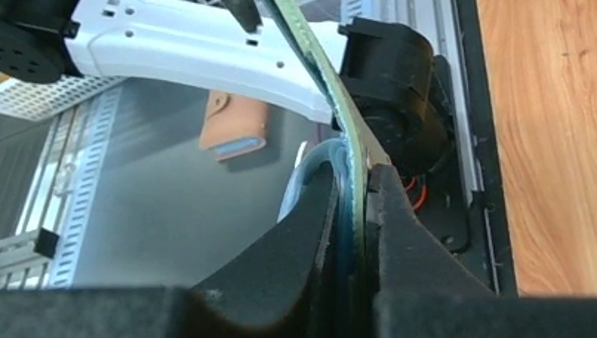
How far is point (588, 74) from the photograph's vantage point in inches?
20.00

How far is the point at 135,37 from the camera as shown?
0.458 meters

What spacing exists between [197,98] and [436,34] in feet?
1.005

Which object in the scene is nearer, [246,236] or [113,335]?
[113,335]

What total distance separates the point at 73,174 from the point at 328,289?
0.810m

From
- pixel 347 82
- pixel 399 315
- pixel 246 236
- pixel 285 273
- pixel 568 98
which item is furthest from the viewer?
pixel 246 236

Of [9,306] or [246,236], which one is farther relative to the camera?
[246,236]

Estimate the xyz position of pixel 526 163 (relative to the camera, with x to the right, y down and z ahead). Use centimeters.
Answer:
(18.7, -0.4, 50.5)

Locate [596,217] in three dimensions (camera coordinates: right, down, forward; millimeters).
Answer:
(221, 37, 454)

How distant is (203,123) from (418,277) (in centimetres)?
64.1

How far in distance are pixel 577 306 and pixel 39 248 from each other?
80.8cm

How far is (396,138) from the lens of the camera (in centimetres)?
46.4

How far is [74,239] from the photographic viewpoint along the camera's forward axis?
781 mm

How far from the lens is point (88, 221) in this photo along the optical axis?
785 millimetres

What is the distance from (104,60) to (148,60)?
32 millimetres

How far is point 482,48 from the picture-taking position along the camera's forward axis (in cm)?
60.2

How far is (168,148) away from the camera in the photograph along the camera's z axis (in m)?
0.767

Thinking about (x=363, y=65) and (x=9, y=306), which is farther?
(x=363, y=65)

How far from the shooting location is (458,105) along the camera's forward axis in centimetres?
56.7

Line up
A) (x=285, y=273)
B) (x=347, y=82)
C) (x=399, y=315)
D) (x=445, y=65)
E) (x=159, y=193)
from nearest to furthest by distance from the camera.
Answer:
1. (x=399, y=315)
2. (x=285, y=273)
3. (x=347, y=82)
4. (x=445, y=65)
5. (x=159, y=193)

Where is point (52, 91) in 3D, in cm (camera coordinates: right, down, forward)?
(-31.6, -10.5, 87.5)

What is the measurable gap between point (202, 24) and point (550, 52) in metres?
0.302

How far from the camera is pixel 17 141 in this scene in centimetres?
268.6
